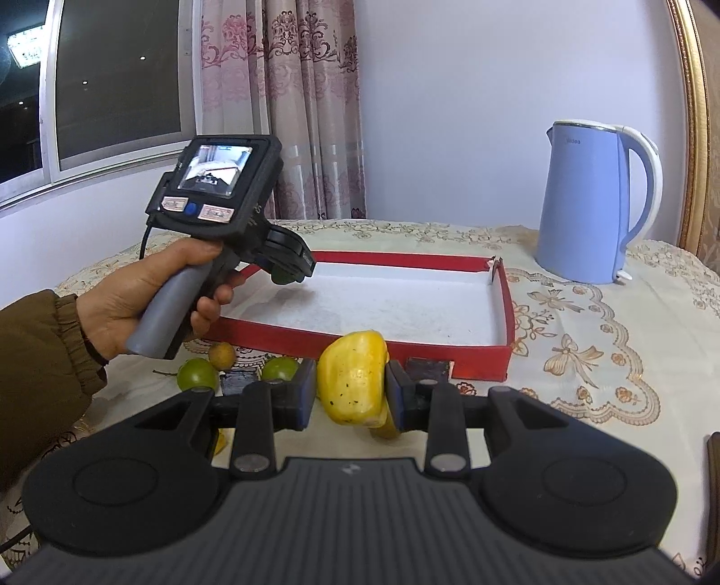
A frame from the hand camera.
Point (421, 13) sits 99.1 cm from the camera.
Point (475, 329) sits 31.7 cm from the camera.
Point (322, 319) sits 36.0 cm from the camera.
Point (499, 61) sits 92.2 cm from the camera.
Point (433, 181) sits 127.0 cm from the camera.
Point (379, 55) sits 118.2 cm from the camera.
